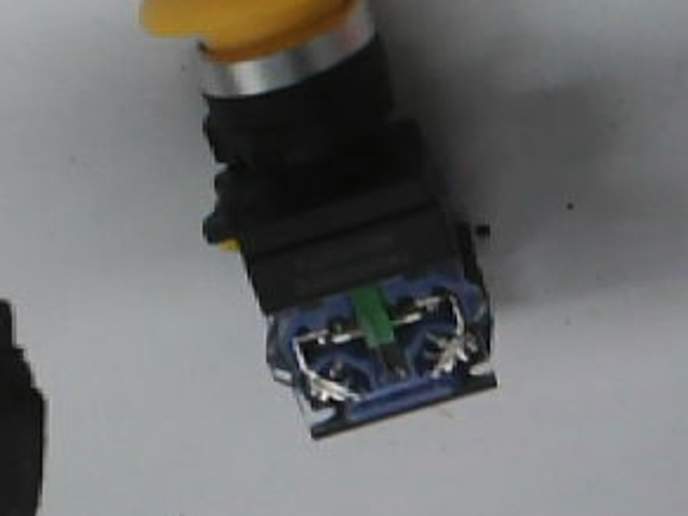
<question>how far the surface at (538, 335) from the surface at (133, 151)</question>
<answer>8.1 centimetres.</answer>
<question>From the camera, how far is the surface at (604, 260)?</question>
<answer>21.1 centimetres.</answer>
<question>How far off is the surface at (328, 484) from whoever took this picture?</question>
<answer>22.9 centimetres.</answer>
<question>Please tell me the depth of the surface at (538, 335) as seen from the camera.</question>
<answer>21.7 centimetres.</answer>
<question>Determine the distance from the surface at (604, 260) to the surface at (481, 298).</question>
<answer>3.7 centimetres.</answer>
